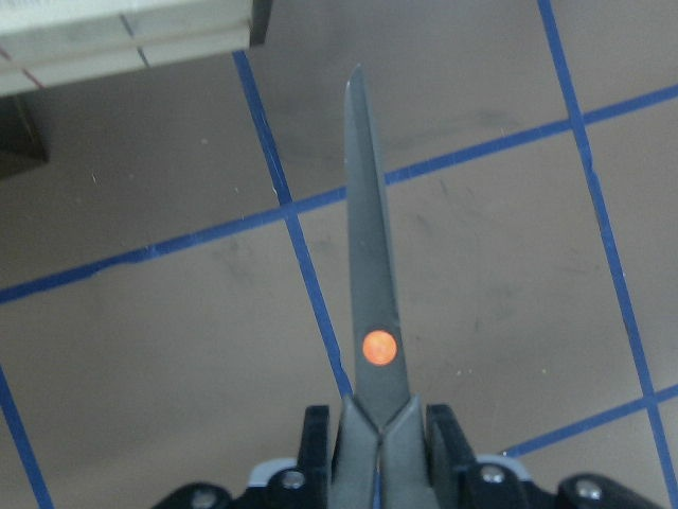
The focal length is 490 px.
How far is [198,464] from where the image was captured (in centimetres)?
37.5

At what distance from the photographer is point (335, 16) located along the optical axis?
0.37 metres

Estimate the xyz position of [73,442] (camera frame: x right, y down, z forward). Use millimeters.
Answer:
(-199, 139, 365)

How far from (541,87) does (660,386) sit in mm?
265

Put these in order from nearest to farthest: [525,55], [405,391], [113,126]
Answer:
[405,391], [113,126], [525,55]

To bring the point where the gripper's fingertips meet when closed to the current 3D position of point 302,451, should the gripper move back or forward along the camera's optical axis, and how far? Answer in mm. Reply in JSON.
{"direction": "back", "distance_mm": 32}

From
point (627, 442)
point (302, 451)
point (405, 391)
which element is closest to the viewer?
point (302, 451)

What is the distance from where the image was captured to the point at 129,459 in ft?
1.21

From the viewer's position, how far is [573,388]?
401 millimetres

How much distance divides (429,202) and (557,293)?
12.8 cm

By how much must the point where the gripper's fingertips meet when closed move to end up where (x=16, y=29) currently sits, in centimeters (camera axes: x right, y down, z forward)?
(-14.0, -14.7, 3.2)

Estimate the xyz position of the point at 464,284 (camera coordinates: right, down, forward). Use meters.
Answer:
(0.098, 0.023, 0.388)

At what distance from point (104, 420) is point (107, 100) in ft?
0.78

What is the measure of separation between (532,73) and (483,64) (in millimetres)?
40

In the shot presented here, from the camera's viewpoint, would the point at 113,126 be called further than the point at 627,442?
No

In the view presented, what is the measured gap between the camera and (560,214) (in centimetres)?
39.2

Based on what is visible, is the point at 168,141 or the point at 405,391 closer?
the point at 405,391

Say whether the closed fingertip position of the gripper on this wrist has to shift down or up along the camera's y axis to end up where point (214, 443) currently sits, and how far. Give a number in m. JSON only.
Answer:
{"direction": "down", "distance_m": 0.086}

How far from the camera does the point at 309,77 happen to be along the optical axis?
368mm

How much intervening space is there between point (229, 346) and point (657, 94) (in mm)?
394

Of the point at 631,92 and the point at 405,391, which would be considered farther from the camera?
the point at 631,92

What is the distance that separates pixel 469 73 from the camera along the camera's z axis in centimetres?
38.0

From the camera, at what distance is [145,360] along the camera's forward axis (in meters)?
0.37

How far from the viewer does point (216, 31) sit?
240mm

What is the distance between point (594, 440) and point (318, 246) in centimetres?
27.9

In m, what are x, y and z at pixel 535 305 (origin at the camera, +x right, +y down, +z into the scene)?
(0.156, 0.040, 0.394)

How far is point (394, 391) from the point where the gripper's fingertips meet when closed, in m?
0.02
